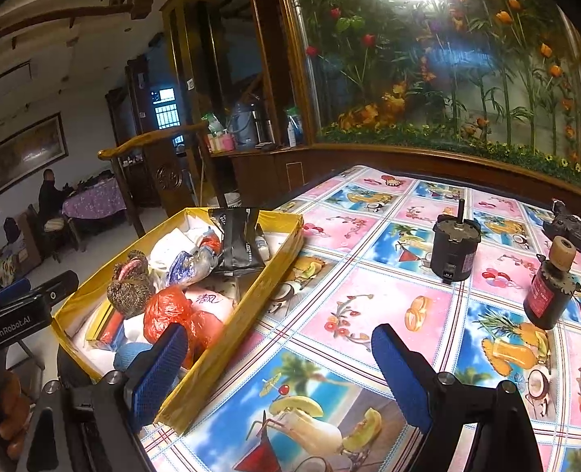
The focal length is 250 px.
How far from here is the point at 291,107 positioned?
5.234ft

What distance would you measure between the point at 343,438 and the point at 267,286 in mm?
169

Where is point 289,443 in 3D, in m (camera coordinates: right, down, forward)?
(0.001, 0.143, 0.129)

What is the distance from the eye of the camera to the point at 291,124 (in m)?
1.594

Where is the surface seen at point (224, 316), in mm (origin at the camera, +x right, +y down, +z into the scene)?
(-56, 67, 198)

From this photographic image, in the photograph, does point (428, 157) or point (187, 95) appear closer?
point (428, 157)

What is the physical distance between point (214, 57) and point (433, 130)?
6.505 feet

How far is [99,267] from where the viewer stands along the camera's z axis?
6.882ft

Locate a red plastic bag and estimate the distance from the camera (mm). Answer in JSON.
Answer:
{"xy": [174, 312], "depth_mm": 168}

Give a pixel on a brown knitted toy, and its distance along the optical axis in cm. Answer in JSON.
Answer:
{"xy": [131, 284], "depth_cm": 22.5}

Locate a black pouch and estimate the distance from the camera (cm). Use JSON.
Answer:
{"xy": [239, 239], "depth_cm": 28.5}

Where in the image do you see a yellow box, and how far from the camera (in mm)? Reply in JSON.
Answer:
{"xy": [267, 280], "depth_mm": 261}

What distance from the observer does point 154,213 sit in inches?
129.65

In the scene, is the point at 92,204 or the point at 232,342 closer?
the point at 232,342

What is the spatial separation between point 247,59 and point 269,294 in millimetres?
2299

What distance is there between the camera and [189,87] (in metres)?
1.847

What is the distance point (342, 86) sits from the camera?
1305 mm

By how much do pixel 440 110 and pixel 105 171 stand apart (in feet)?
15.802

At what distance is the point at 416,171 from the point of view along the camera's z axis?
119.5 cm

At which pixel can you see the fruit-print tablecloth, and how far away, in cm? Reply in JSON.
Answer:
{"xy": [365, 308], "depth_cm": 24.5}

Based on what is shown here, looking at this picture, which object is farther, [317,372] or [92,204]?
[92,204]

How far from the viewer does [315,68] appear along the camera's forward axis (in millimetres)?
1340
